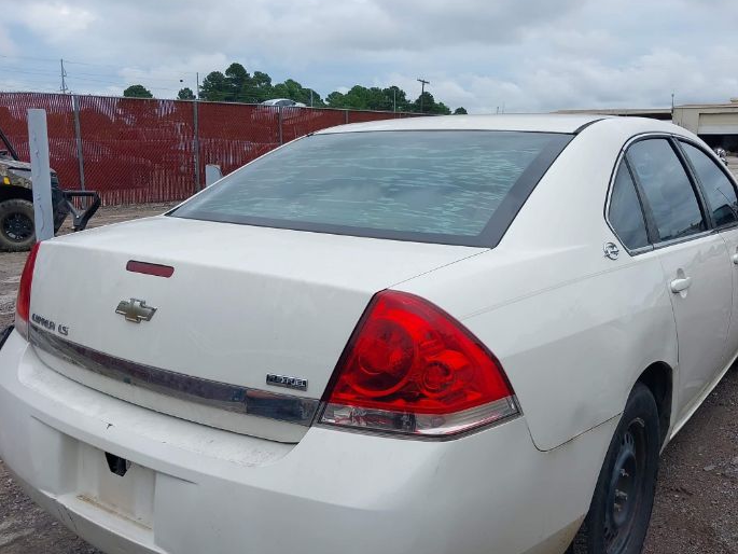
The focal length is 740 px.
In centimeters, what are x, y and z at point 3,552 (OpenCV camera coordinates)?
(-133, 100, 269)

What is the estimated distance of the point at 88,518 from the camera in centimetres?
198

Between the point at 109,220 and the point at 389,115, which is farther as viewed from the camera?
the point at 389,115

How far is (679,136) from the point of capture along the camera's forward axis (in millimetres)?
3419

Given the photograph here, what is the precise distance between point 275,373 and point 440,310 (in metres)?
0.41

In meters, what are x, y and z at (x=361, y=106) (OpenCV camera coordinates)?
(-0.59, -13.68, 59.42)

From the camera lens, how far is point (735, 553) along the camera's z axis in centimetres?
262

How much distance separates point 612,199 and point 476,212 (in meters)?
0.56

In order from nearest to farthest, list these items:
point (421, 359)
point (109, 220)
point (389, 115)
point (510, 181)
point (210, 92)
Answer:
point (421, 359), point (510, 181), point (109, 220), point (389, 115), point (210, 92)

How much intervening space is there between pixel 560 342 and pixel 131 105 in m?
15.6

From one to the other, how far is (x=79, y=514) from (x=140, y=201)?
49.4 feet

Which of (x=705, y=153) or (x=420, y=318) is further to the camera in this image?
(x=705, y=153)

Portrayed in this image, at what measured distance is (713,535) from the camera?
275 cm

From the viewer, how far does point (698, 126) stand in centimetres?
5348

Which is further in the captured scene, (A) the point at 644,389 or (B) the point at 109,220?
(B) the point at 109,220

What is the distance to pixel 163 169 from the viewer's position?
1651 cm

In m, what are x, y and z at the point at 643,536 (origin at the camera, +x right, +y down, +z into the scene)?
(0.95, 0.90, 2.52)

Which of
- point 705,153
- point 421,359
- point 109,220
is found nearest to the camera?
point 421,359

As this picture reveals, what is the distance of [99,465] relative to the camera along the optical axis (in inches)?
78.3

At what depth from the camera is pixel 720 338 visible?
3283 mm

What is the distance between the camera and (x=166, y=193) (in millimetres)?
16704

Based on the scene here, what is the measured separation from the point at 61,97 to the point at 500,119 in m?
14.1

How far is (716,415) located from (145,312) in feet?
10.7
